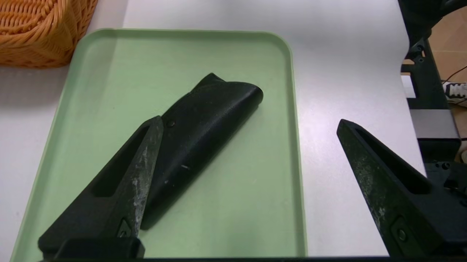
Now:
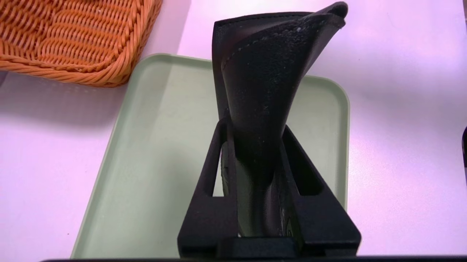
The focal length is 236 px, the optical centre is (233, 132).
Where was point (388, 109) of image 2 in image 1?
[331, 55]
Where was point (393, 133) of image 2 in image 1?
[338, 75]
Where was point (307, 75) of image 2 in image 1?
[250, 33]
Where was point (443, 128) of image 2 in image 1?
[383, 66]
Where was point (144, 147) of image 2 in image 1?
[93, 118]
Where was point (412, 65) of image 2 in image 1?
[349, 14]
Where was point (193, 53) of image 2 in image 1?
[138, 27]
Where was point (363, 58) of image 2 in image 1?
[303, 13]
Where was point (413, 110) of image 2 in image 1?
[354, 53]
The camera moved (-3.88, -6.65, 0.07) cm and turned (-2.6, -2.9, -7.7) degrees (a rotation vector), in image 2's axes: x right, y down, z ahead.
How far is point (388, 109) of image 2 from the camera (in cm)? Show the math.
Same point in image 1: (331, 55)
Lens distortion: small
Without the rotation = (331, 55) rotated by (2.6, 2.9, 7.7) degrees = (358, 56)
Disparity in y = 56 - 109 = -53 px
Pixels from centre = 56 - 132 = -76 px
Depth = (focal length · move down - pixels from centre · move ahead) / disparity = (236 · (-6.65) - (-76) · 0.07) / (-53) = (-1569.4 - (-5.32)) / (-53) = -1564.08 / (-53) = 29.5 cm
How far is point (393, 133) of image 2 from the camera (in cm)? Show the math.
Same point in image 1: (338, 75)
Lens distortion: small
Without the rotation = (338, 75) rotated by (2.6, 2.9, 7.7) degrees = (362, 78)
Disparity in y = 78 - 133 = -55 px
Pixels from centre = 78 - 132 = -54 px
Depth = (focal length · move down - pixels from centre · move ahead) / disparity = (236 · (-6.65) - (-54) · 0.07) / (-55) = (-1569.4 - (-3.78)) / (-55) = -1565.62 / (-55) = 28.5 cm
